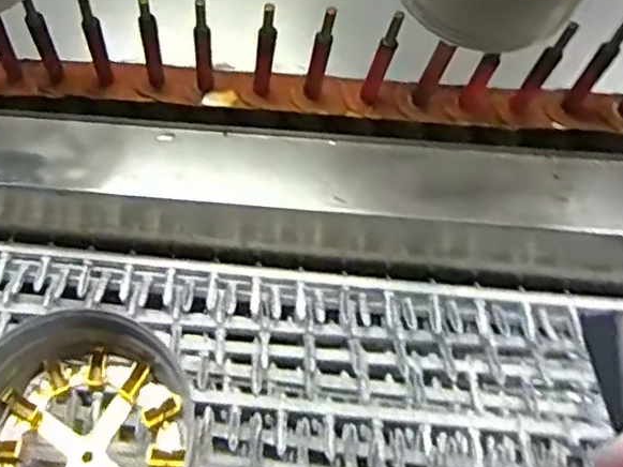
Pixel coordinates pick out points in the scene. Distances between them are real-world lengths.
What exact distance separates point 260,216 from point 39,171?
0.246 m

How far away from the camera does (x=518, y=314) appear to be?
74.5 centimetres

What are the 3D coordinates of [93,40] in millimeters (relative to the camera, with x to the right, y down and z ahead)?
(-207, -182, 568)

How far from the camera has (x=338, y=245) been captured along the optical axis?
0.760 m

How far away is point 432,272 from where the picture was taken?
75.1 cm

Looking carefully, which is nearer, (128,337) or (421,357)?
(128,337)

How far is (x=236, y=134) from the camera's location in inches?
25.95

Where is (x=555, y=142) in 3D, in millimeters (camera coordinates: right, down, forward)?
(237, -97, 695)

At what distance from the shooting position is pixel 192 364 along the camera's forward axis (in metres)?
0.704

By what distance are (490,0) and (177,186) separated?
1.061 feet

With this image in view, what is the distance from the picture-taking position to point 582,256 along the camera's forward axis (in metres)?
0.755

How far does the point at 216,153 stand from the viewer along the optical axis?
2.098 feet

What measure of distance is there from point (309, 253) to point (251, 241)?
6.5 centimetres

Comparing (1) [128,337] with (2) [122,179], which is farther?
(2) [122,179]

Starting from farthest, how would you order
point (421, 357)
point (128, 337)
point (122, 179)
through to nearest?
1. point (421, 357)
2. point (122, 179)
3. point (128, 337)

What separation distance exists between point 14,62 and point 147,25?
0.166 metres

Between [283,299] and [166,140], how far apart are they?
0.213 m

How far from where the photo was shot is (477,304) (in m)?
0.747

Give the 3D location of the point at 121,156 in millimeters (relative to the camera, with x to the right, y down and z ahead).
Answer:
(-196, -78, 636)

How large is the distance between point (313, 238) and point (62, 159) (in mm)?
296

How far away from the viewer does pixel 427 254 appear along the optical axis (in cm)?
75.4

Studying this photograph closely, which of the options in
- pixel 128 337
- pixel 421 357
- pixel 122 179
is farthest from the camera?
pixel 421 357
